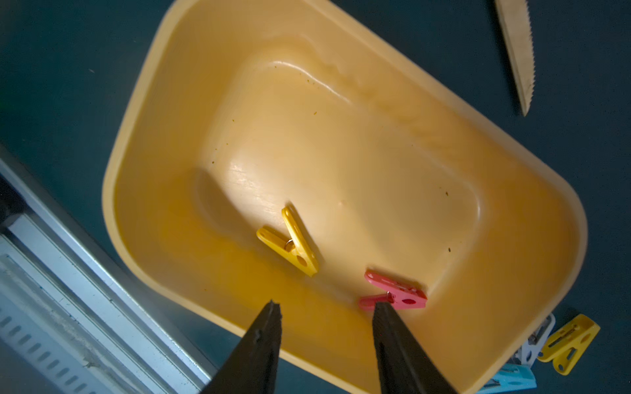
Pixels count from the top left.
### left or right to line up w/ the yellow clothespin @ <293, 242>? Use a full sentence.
Horizontally, the yellow clothespin @ <293, 242> is offset from the gripper to the left.

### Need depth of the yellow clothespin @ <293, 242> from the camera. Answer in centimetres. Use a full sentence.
The camera is separated from the yellow clothespin @ <293, 242> by 17.9 cm.

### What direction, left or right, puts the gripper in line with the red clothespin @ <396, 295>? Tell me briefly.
The red clothespin @ <396, 295> is positioned to the gripper's right.

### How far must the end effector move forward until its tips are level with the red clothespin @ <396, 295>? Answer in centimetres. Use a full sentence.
Measured along the approach axis, the fingertips are short of the red clothespin @ <396, 295> by 7.3 cm.

